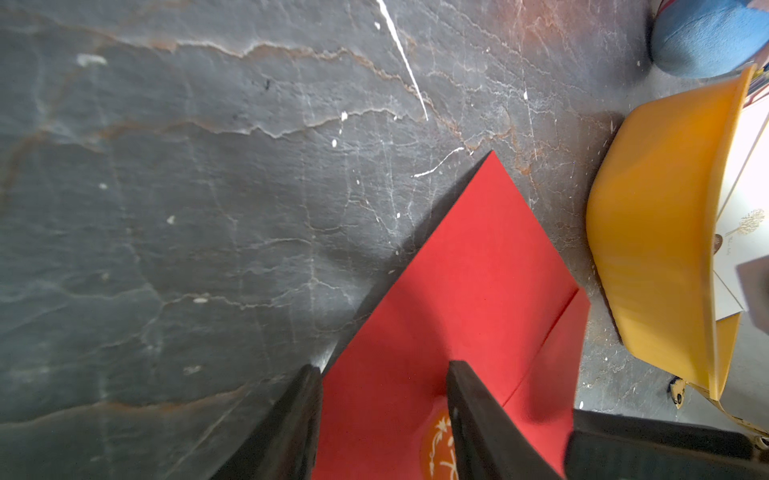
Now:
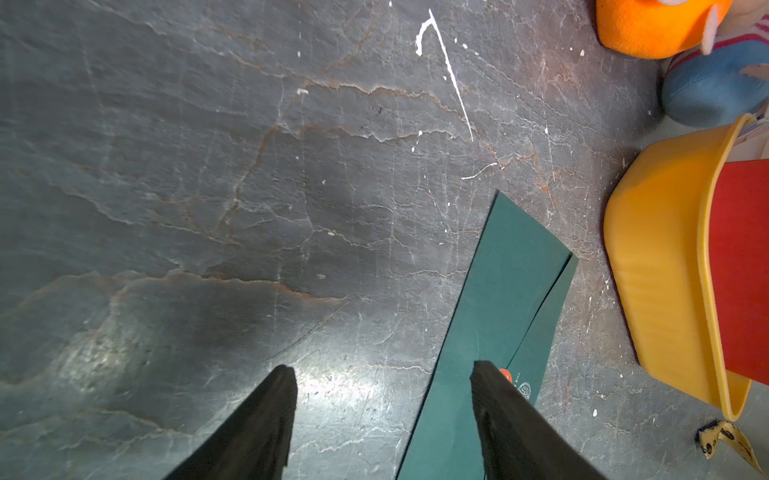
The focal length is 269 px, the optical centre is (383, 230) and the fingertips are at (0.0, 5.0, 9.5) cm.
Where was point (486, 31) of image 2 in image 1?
out of view
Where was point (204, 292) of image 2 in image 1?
out of view
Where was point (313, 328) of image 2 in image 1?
[190, 448]
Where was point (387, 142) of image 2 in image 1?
[287, 136]
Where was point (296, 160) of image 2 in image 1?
[101, 191]
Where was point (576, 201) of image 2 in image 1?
[562, 181]
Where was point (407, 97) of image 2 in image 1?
[315, 59]
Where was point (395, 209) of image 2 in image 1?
[314, 238]
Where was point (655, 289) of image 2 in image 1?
[649, 292]
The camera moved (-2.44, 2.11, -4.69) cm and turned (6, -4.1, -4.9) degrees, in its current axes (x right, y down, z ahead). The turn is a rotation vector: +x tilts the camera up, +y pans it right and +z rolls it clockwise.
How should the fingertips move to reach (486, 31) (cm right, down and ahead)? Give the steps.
Same point in image 1: out of view, so can't triangulate
Estimated depth ≈ 16.7 cm
Right of the camera ≈ 6.4 cm
Down from the camera ≈ -11.6 cm
From the fingertips = (right, down, depth) - fingertips = (6.4, -11.6, 16.7) - (0.0, 5.0, 9.5) = (6.4, -16.6, 7.2) cm
Between the fingers? no
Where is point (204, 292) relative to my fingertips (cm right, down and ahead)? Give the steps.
Same point in image 1: out of view, so can't triangulate
Estimated depth ≈ 10.3 cm
Right of the camera = (x - centre x) × depth / focal length = (204 - 383) × 10.3 / 269 = -6.9 cm
Down from the camera = (y - centre y) × depth / focal length = (292 - 230) × 10.3 / 269 = 2.4 cm
From the fingertips = (right, down, depth) - fingertips = (-6.9, 2.4, 10.3) - (0.0, 5.0, 9.5) = (-6.9, -2.6, 0.8) cm
Between the fingers? no
